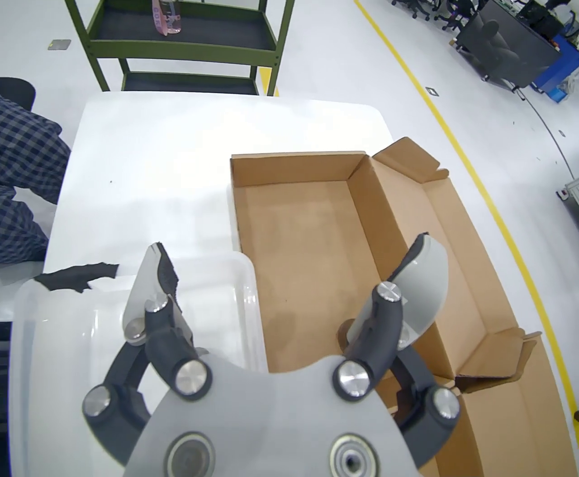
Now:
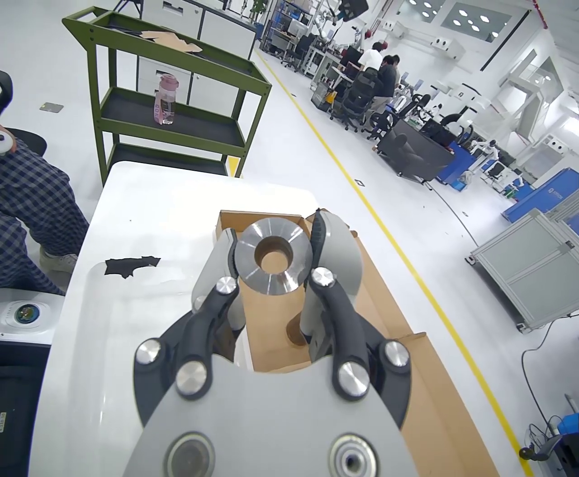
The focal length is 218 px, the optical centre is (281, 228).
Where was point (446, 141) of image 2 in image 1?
[550, 32]
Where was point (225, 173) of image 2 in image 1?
[255, 92]
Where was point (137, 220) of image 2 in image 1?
[121, 180]
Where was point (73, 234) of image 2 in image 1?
hidden
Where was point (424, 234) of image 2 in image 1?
[511, 161]
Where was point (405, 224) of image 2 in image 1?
[488, 147]
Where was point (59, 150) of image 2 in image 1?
[74, 91]
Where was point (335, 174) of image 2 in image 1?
[398, 82]
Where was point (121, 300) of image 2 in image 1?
[107, 304]
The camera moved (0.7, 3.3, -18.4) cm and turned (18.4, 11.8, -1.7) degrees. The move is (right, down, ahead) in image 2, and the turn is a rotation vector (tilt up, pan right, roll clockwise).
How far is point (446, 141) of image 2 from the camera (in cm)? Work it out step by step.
Same point in image 1: (550, 32)
Lens distortion: too large to triangulate
Estimated depth ≈ 308.3 cm
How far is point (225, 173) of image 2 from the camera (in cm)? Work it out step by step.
Same point in image 1: (255, 92)
Lens distortion: small
Corrected for the turn = (255, 92) rotated by (-18.4, -11.8, 1.7) degrees = (217, 171)
Disparity in x = 217 - 225 = -8 px, too small to triangulate
Estimated depth ≈ 139.8 cm
